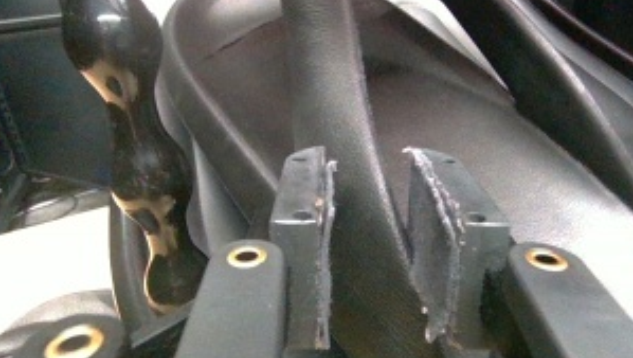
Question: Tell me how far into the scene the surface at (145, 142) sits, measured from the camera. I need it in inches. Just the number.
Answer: 3.4

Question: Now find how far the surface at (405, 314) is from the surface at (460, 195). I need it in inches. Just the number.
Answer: 1.2

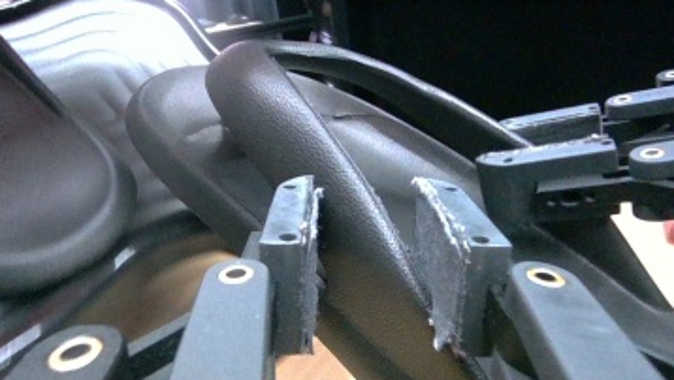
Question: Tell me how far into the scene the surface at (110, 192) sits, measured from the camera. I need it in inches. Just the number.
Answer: 7.2

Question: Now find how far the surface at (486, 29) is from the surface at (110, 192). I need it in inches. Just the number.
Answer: 49.5

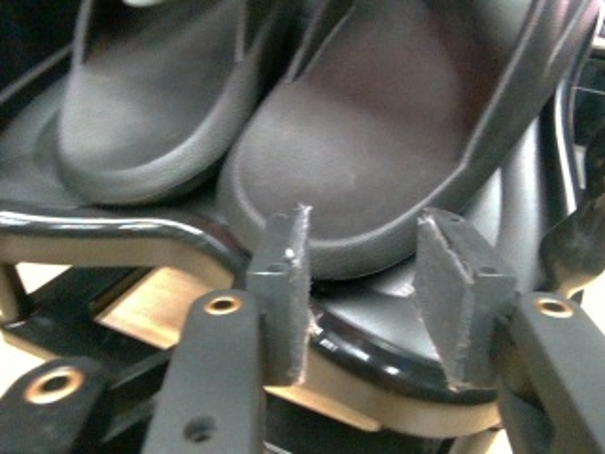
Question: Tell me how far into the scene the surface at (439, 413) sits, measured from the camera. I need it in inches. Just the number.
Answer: 4.6

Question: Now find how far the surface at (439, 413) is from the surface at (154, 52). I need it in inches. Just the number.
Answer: 7.6

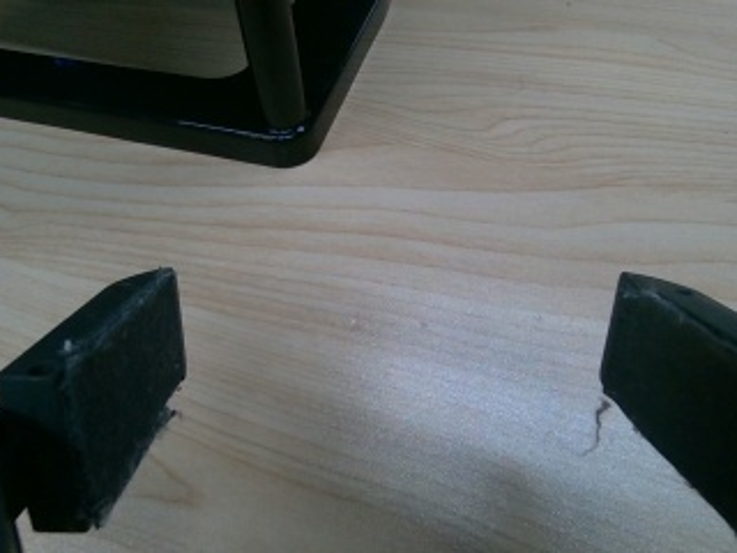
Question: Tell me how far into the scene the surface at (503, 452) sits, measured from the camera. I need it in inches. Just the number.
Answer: 4.9

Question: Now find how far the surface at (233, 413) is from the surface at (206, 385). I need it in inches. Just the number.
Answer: 0.5

